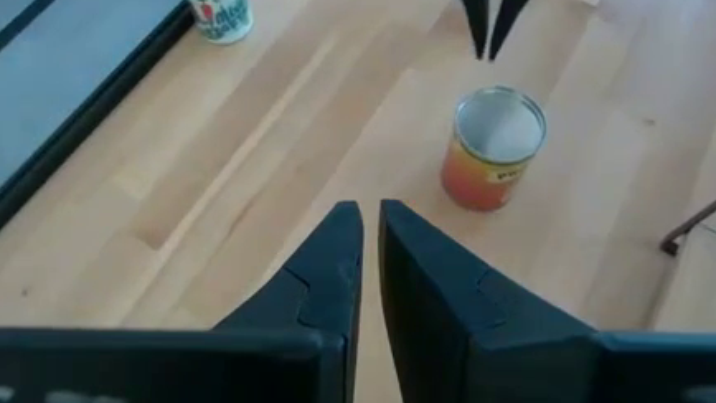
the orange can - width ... 59 millimeters
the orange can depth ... 410 millimeters
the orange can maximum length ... 107 millimeters
